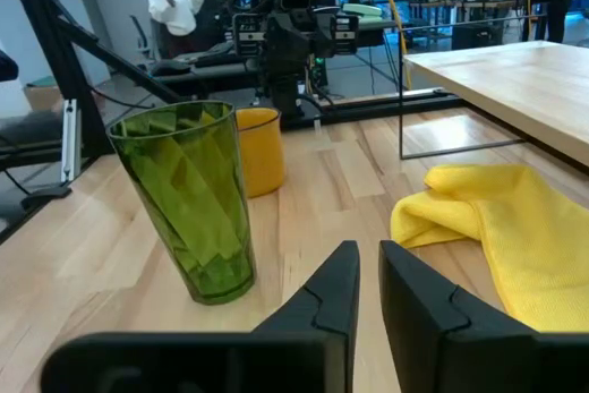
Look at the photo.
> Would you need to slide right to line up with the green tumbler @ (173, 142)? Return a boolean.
False
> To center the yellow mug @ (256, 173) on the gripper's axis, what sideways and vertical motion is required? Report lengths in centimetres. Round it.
Left 12cm, down 9cm.
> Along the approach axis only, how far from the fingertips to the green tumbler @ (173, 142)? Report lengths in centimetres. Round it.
14cm.
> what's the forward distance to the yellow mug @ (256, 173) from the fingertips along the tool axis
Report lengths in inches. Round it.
14in.
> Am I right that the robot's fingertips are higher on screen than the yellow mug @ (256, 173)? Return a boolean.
False.
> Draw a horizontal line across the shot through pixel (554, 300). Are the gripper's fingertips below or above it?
Above.
